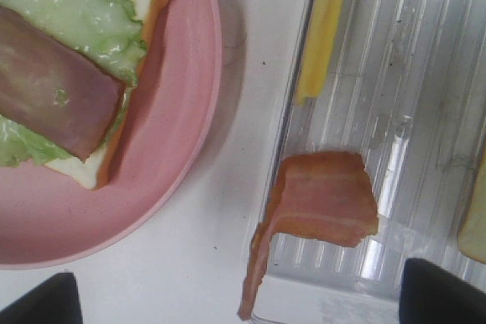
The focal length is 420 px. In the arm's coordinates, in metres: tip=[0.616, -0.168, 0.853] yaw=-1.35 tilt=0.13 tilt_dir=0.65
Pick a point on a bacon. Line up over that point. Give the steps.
Bacon: pixel (23, 75)
Spot straight below the gripper: (240, 192)
Error right in the picture ≈ -0.099 m
Error up in the picture ≈ 0.060 m
Picture right, in the arm's axes = (cos(yaw), sin(yaw)) = (cos(-1.35), sin(-1.35)) = (0.219, -0.976)
Picture up, in the arm's axes = (-sin(yaw), cos(yaw)) = (0.976, 0.219)
Move = error right * picture right + error up * picture up = -0.099 * (0.219, -0.976) + 0.060 * (0.976, 0.219) = (0.037, 0.110) m
Goal = tip + move = (0.616, -0.168) + (0.037, 0.110) = (0.653, -0.058) m
Length of the move = sqrt(0.037^2 + 0.110^2) = 0.116 m
Lined up already (within 0.02 m)? 0.116 >= 0.02, so no
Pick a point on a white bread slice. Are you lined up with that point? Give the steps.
White bread slice: pixel (91, 172)
Spot straight below the gripper: (240, 192)
Error right in the picture ≈ -0.072 m
Error up in the picture ≈ 0.015 m
Picture right, in the arm's axes = (cos(yaw), sin(yaw)) = (cos(-1.35), sin(-1.35)) = (0.219, -0.976)
Picture up, in the arm's axes = (-sin(yaw), cos(yaw)) = (0.976, 0.219)
Move = error right * picture right + error up * picture up = -0.072 * (0.219, -0.976) + 0.015 * (0.976, 0.219) = (-0.001, 0.074) m
Goal = tip + move = (0.616, -0.168) + (-0.001, 0.074) = (0.615, -0.094) m
Length of the move = sqrt((-0.001)^2 + 0.074^2) = 0.074 m
Lined up (within 0.02 m)? 0.074 >= 0.02, so no
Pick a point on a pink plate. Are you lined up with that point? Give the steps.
Pink plate: pixel (30, 218)
Spot straight below the gripper: (240, 192)
Error right in the picture ≈ -0.111 m
Error up in the picture ≈ -0.013 m
Picture right, in the arm's axes = (cos(yaw), sin(yaw)) = (cos(-1.35), sin(-1.35)) = (0.219, -0.976)
Picture up, in the arm's axes = (-sin(yaw), cos(yaw)) = (0.976, 0.219)
Move = error right * picture right + error up * picture up = -0.111 * (0.219, -0.976) + (-0.013) * (0.976, 0.219) = (-0.037, 0.105) m
Goal = tip + move = (0.616, -0.168) + (-0.037, 0.105) = (0.579, -0.063) m
Length of the move = sqrt((-0.037)^2 + 0.105^2) = 0.111 m
Lined up (within 0.02 m)? 0.111 >= 0.02, so no
